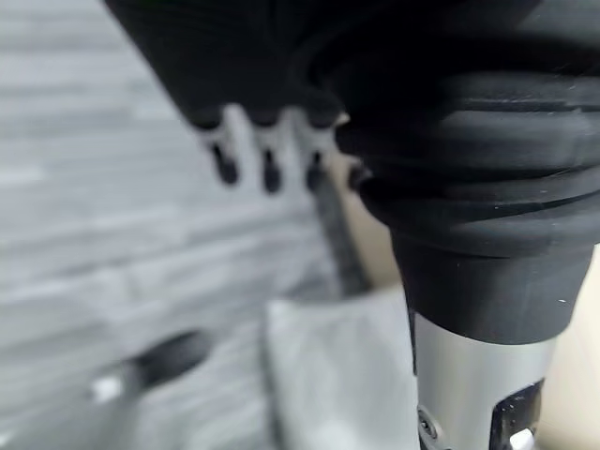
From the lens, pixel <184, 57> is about 7.0cm away.
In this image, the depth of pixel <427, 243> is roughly 7.0cm.
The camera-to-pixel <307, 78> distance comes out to 6.9cm.
